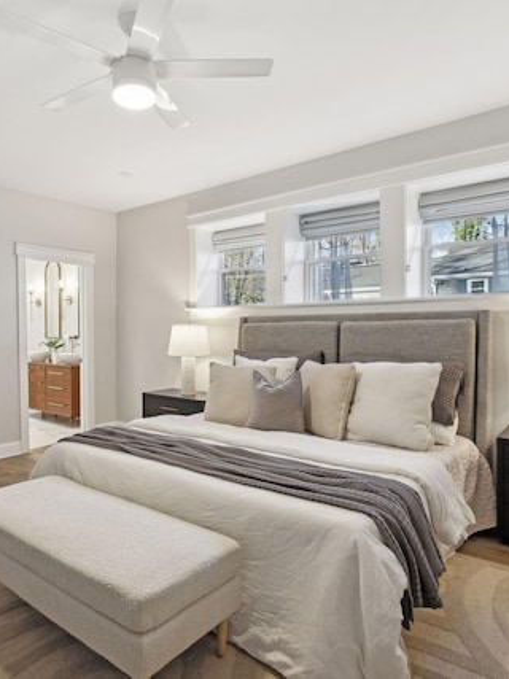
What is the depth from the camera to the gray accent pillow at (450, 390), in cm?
288.9
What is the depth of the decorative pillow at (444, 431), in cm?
279.8
